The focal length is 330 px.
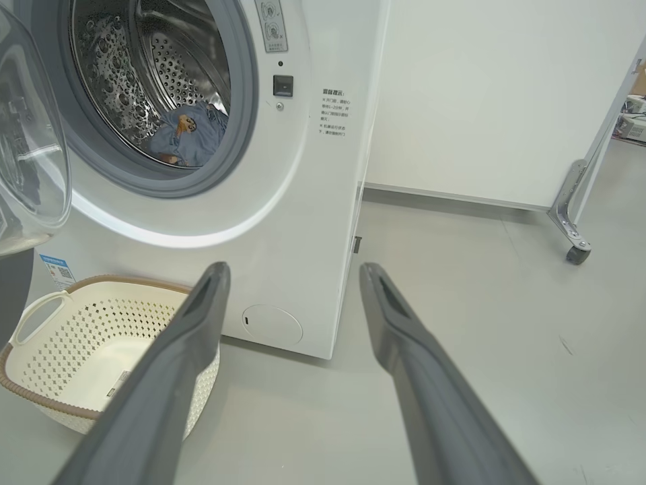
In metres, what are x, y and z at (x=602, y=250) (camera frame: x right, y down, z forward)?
(0.783, 0.025, 0.991)

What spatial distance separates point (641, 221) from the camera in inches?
45.52

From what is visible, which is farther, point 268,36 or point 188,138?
point 188,138

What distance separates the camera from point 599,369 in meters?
0.646

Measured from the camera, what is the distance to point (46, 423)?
17.64 inches

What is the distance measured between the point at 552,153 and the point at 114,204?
1055 mm

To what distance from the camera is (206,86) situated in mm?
629

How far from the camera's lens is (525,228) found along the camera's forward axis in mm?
1066

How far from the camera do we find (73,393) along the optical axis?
48.2 cm

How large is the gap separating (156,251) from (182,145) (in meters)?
0.193

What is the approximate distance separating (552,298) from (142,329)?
90.5 cm

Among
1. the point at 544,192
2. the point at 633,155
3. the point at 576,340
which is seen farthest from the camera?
the point at 633,155

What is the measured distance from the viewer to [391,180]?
3.426ft

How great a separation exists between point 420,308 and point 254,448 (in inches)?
18.06

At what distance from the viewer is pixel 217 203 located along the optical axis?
46.4 centimetres

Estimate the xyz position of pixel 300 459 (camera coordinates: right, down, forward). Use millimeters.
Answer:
(-33, 325, 463)

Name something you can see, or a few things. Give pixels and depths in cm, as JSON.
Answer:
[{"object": "clothes", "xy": [192, 135], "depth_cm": 56.8}]

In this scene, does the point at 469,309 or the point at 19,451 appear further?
the point at 469,309
